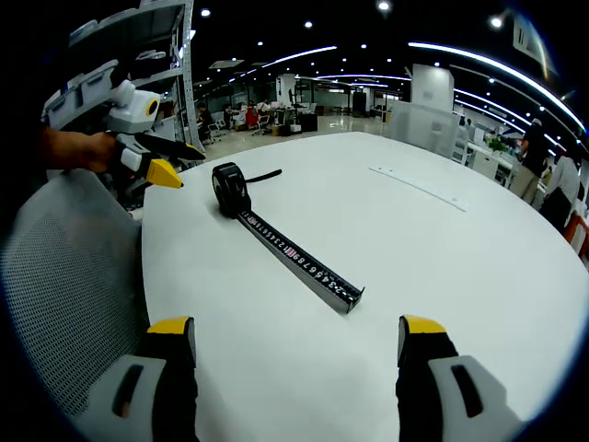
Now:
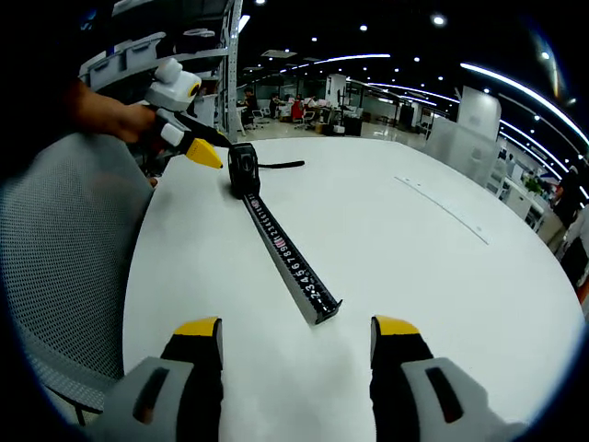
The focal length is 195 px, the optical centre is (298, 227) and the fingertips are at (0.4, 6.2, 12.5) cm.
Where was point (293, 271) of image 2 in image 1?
[312, 274]
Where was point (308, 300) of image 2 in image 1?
[336, 296]
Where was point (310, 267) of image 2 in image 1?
[327, 267]
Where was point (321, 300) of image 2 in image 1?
[345, 293]
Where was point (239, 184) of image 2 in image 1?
[231, 205]
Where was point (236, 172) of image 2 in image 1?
[226, 194]
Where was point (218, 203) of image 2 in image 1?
[214, 226]
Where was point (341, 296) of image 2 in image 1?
[359, 285]
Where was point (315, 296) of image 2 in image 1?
[339, 290]
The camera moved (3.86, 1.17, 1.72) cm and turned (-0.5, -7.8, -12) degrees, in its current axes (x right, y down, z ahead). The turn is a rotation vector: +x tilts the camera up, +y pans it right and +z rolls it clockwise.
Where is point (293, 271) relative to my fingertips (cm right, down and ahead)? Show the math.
In image 1: (312, 274)
Lens distortion: small
With the camera's turn undone = (312, 274) rotated by (0.5, 7.8, 12) degrees = (329, 278)
Shift in x = 329 - 293 = 36 px
Pixels from centre = 329 - 298 = 31 px
Depth = (focal length * move right - pixels from centre * move ahead) / shift = (195 * 3.86 - 31 * 1.72) / 36 = (752.7 - 53.32) / 36 = 699.38 / 36 = 19.4 cm
Right of the camera = (x - centre x) * depth / focal length = (293 - 298) * 19.4 / 195 = -0.5 cm
Down from the camera = (y - centre y) * depth / focal length = (271 - 227) * 19.4 / 195 = 4.4 cm
From the fingertips = (right, down, depth) - fingertips = (-0.5, 4.4, 19.4) - (0.4, 6.2, 12.5) = (-0.9, -1.8, 6.9) cm
Between the fingers? no
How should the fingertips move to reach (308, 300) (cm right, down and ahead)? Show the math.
In image 1: (336, 296)
Lens distortion: small
With the camera's turn undone = (336, 296) rotated by (0.5, 7.8, 12) degrees = (348, 306)
Shift in x = 348 - 308 = 40 px
Pixels from centre = 348 - 298 = 50 px
Depth = (focal length * move right - pixels from centre * move ahead) / shift = (195 * 3.86 - 50 * 1.72) / 40 = (752.7 - 86) / 40 = 666.7 / 40 = 16.7 cm
Right of the camera ≈ 0.9 cm
Down from the camera ≈ 6.6 cm
From the fingertips = (right, down, depth) - fingertips = (0.9, 6.6, 16.7) - (0.4, 6.2, 12.5) = (0.5, 0.4, 4.2) cm
Between the fingers? no
